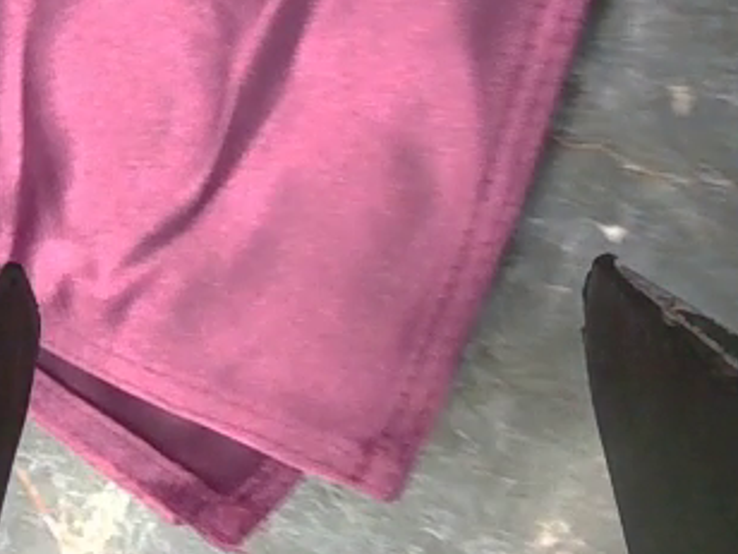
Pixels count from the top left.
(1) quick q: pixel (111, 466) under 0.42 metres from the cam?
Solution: yep
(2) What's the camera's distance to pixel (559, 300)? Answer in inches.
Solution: 7.0 inches
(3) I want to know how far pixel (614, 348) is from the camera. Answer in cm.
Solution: 14.1 centimetres
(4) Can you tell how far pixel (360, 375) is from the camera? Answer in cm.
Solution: 19.1 centimetres
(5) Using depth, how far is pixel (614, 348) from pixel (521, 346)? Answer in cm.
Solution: 4.1 centimetres
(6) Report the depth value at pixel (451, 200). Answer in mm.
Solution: 178 millimetres
